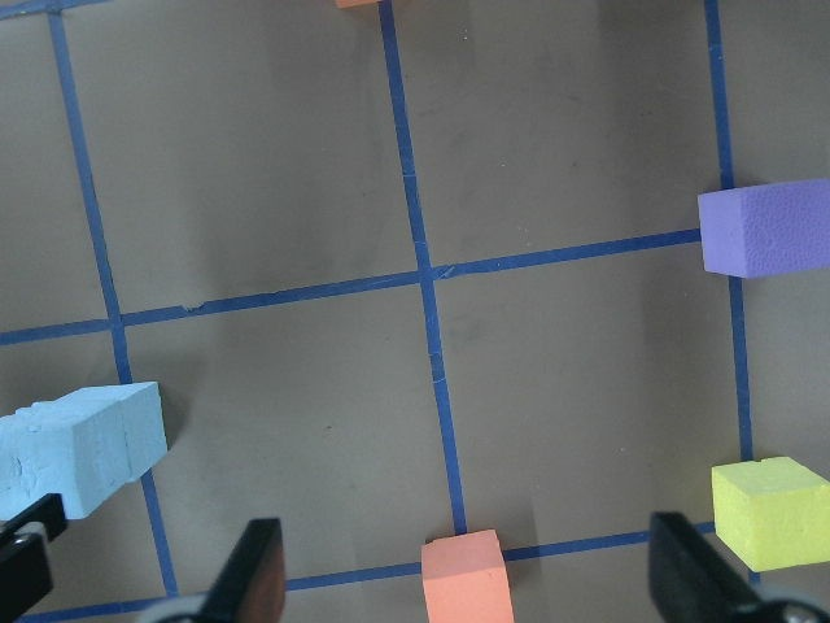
1. At what distance from the camera does the orange block at column 462, row 567 appear?
[a] 17 inches
[b] 8 inches
[a]
2. Wrist camera view: which way, up or down, to aim the gripper at the orange block at column 462, row 567?
[a] down
[b] up
[a]
